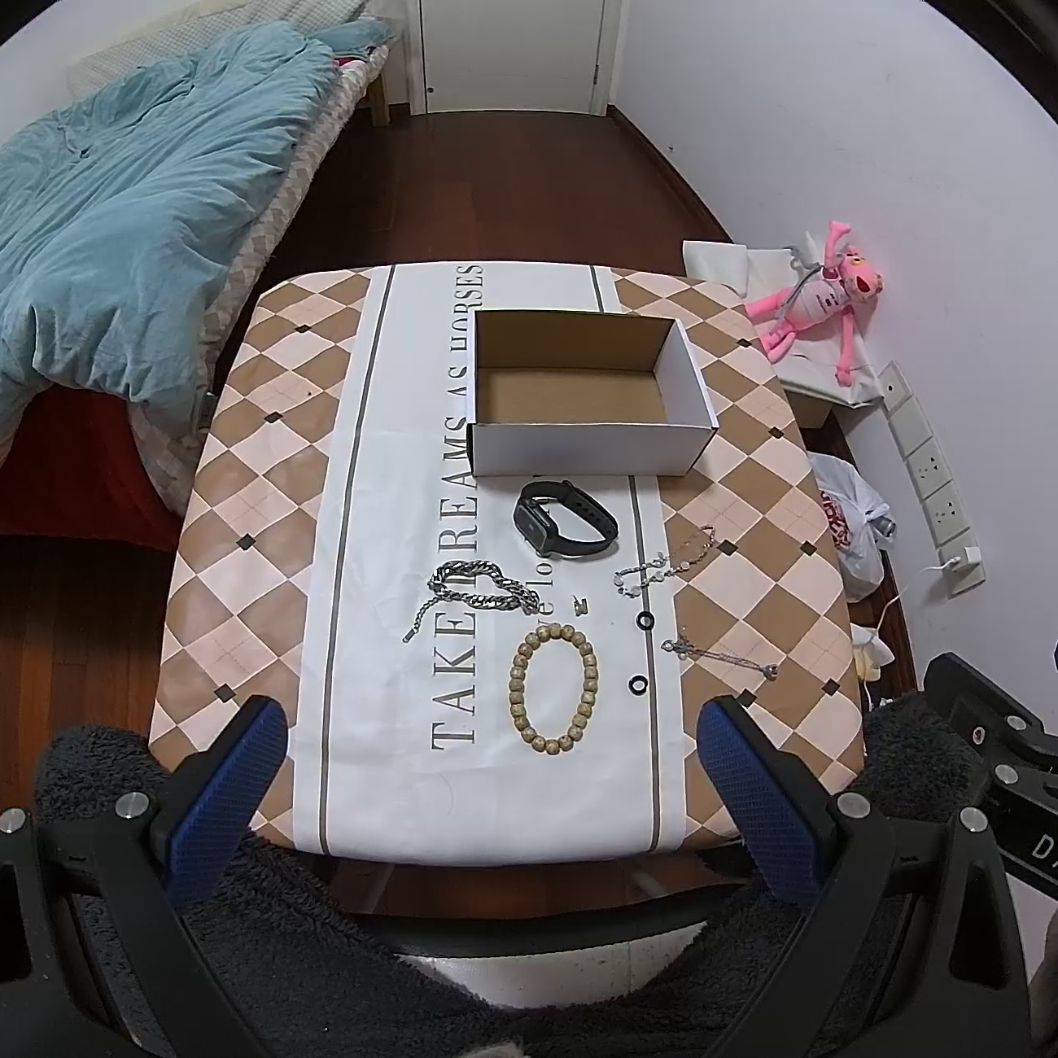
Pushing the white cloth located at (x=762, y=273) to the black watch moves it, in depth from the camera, closer
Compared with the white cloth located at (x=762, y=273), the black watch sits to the left in the photo.
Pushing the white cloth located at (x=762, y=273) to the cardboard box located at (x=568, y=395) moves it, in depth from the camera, closer
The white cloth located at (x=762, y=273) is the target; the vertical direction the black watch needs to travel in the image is up.
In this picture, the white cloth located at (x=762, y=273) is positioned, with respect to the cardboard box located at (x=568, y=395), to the right.
